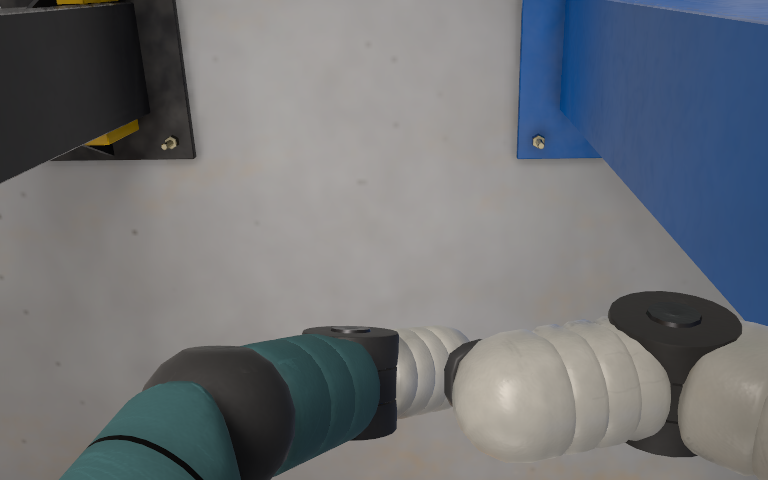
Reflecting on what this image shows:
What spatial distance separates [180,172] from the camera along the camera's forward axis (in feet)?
4.948

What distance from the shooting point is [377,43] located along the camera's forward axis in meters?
1.379

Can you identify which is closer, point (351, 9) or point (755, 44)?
point (755, 44)

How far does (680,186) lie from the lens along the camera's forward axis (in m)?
0.679

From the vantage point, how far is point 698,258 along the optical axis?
63.2cm

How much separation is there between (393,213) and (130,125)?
56.8 centimetres

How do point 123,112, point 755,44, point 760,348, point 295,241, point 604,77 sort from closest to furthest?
point 760,348, point 755,44, point 604,77, point 123,112, point 295,241

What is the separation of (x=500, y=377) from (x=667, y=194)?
69.8 cm

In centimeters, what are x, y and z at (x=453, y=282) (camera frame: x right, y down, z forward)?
(15.6, 9.5, 155.0)

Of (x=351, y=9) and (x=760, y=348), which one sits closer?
(x=760, y=348)

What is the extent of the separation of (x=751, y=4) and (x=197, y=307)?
1.286 m

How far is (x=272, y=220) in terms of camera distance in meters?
1.531

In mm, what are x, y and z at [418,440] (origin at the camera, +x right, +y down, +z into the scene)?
(85, 495, 1709)

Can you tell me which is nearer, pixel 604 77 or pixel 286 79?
pixel 604 77

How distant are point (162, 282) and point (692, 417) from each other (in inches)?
63.93

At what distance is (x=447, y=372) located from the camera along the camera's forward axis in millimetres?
91

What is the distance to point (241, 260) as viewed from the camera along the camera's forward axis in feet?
5.158

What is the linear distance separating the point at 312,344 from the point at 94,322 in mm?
1716

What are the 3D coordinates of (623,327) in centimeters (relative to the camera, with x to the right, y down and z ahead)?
(3.0, 1.1, 8.8)

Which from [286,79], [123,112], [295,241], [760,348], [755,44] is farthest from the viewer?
[295,241]

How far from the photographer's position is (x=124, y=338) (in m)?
1.670

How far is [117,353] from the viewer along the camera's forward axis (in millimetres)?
1687

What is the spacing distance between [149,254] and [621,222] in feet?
3.443
